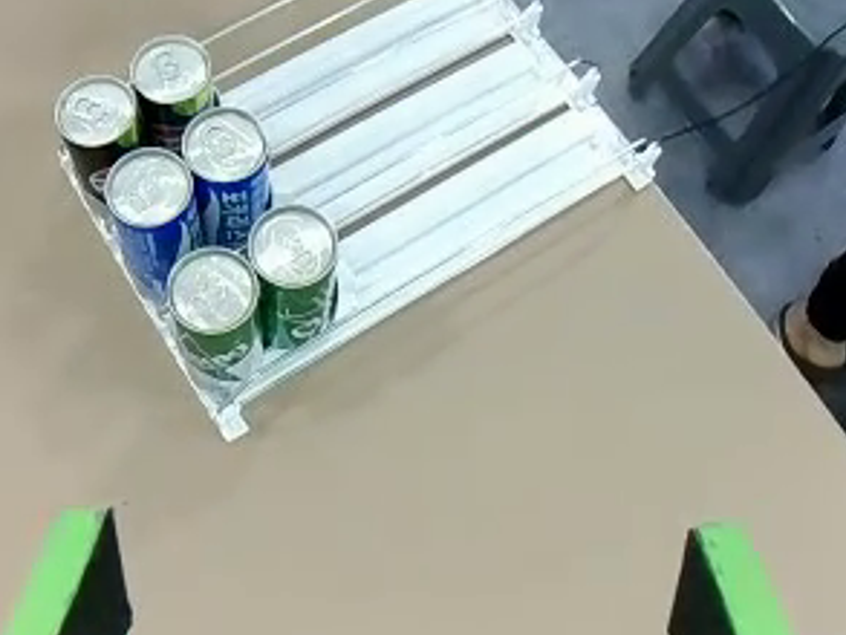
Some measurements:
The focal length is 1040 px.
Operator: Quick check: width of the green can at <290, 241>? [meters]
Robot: 0.044 metres
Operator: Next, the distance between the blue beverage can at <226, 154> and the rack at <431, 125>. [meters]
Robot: 0.220 metres
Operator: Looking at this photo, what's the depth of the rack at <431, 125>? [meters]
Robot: 0.783 metres
